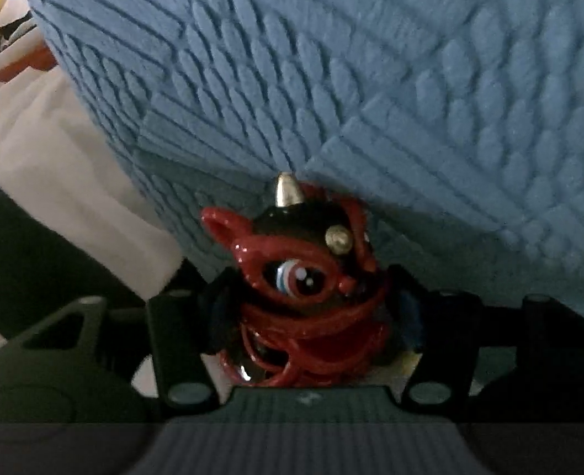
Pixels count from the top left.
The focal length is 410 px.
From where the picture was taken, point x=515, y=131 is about 9.5 centimeters away.
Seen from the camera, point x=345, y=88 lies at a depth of 11.1 centimeters.
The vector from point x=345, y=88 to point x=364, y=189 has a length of 4.1 centimeters.
